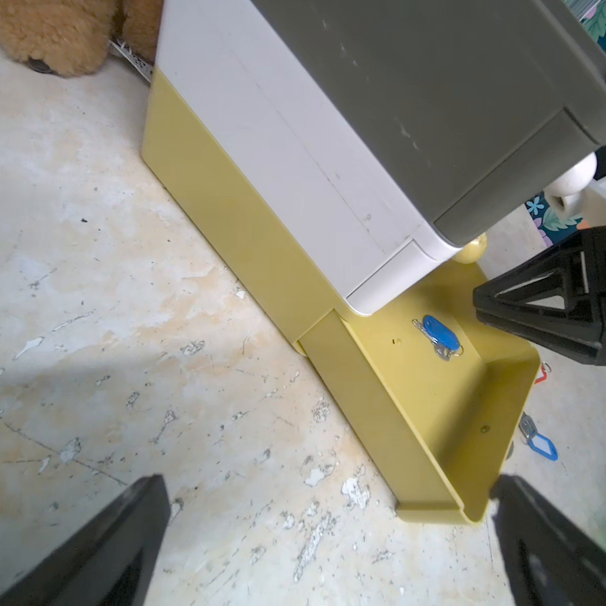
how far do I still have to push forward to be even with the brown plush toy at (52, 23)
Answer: 21.0cm
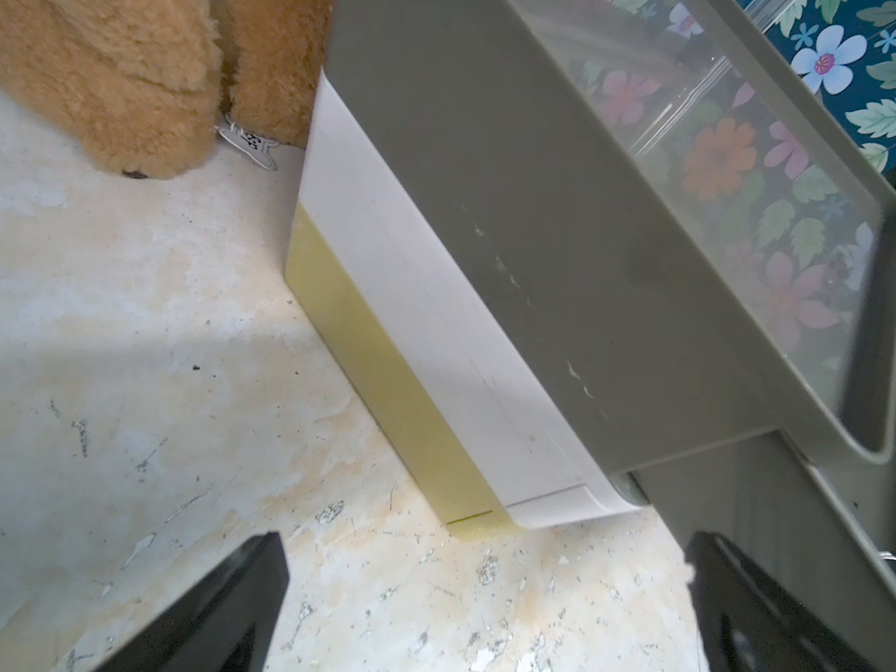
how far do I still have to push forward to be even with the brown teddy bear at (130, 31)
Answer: 15.4cm
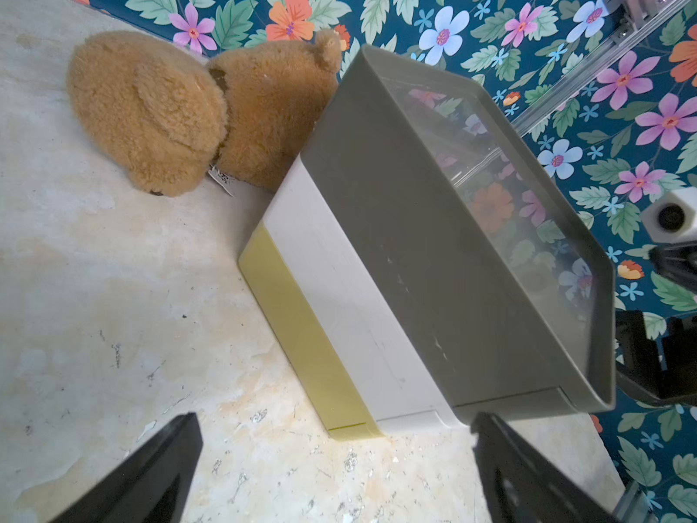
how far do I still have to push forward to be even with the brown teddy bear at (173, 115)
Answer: 17.5cm
